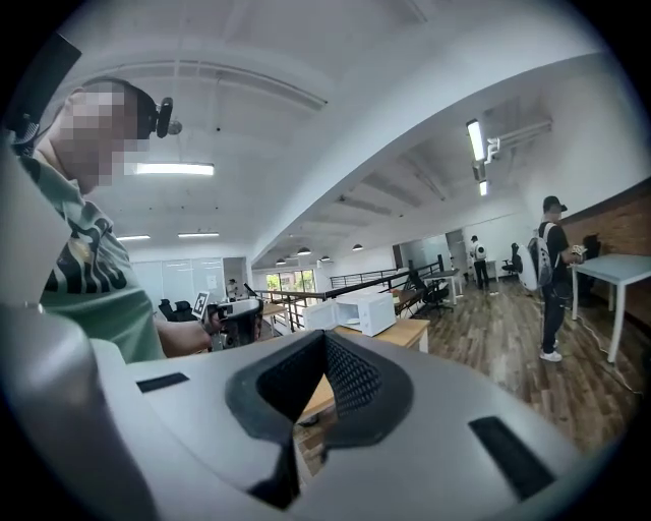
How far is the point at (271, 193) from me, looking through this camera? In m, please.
It's 3.28 m away.
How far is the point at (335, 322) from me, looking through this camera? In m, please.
It's 1.31 m away.
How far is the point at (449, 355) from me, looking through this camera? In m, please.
It's 1.43 m away.
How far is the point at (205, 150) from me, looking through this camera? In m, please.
It's 2.00 m away.
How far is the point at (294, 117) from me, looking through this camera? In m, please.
It's 1.89 m away.
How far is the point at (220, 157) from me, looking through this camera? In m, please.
It's 2.29 m away.
